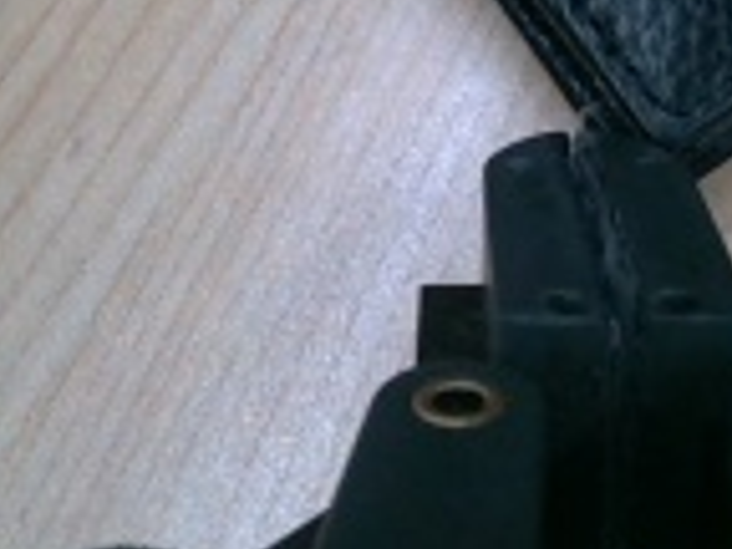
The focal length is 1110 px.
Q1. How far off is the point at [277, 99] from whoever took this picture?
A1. About 12.1 centimetres

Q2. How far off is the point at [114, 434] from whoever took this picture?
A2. About 11.6 centimetres

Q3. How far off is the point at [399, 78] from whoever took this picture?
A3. About 11.9 centimetres

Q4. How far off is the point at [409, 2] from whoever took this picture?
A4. About 12.1 centimetres

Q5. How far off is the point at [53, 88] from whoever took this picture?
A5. About 12.4 centimetres

